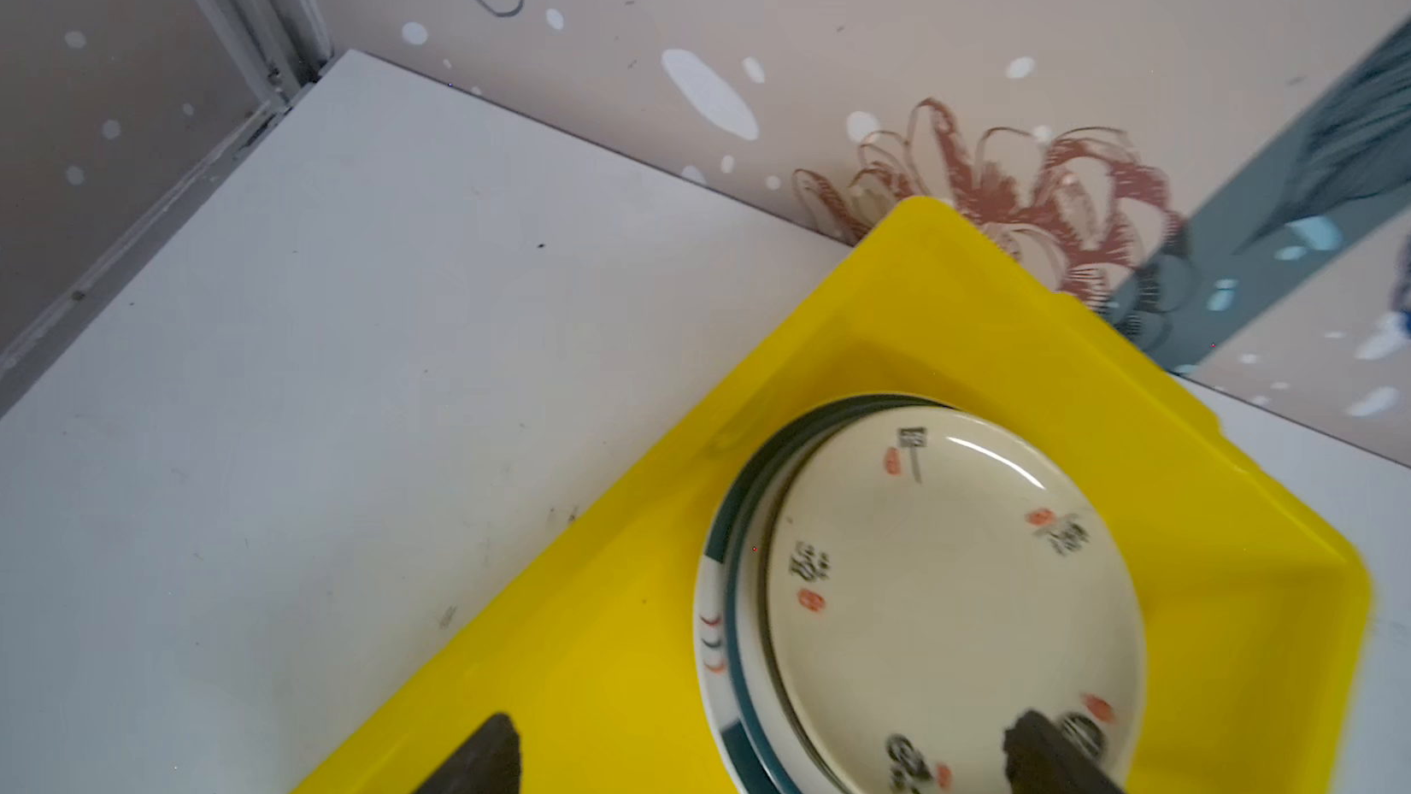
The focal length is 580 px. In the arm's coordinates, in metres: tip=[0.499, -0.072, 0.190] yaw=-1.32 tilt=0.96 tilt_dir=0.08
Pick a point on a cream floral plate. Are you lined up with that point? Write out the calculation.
Cream floral plate: at (949, 591)
Spot straight below the gripper: (665, 733)
Offset right in the image ≈ 0.107 m
Offset up in the image ≈ 0.048 m
Image right, in the arm's axes = (cos(yaw), sin(yaw)) = (cos(-1.32), sin(-1.32)) = (0.248, -0.969)
Image up, in the arm's axes = (-sin(yaw), cos(yaw)) = (0.969, 0.248)
Move = offset right * image right + offset up * image up = 0.107 * (0.248, -0.969) + 0.048 * (0.969, 0.248) = (0.073, -0.092) m
New position = tip + move = (0.499, -0.072) + (0.073, -0.092) = (0.572, -0.164) m
Distance to move = sqrt(0.073^2 + (-0.092)^2) = 0.117 m
Lined up (within 0.02 m)? 0.117 >= 0.02, so no
